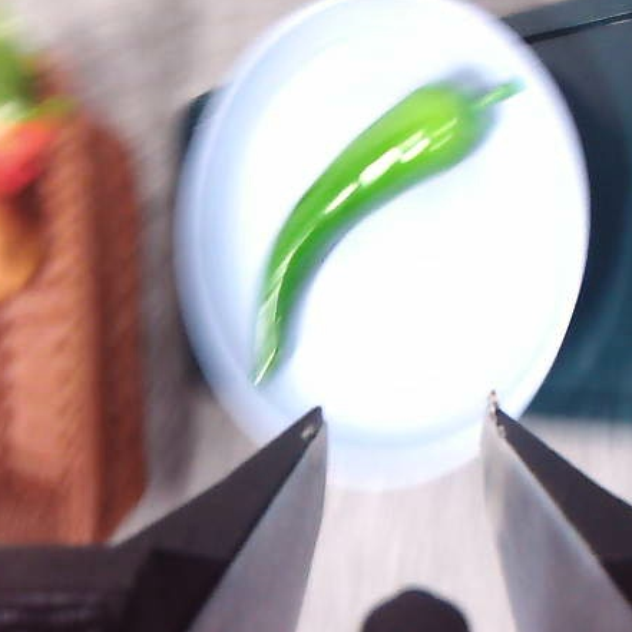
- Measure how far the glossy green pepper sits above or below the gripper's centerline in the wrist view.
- The glossy green pepper is 1.8 inches up.
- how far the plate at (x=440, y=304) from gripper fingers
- It's 6.1 inches.
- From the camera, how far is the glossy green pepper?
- 9.4 inches from the camera.
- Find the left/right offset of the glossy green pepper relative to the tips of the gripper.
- Just about 0.5 inches to the right.
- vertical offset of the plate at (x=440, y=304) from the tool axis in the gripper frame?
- Go 1.2 inches down.
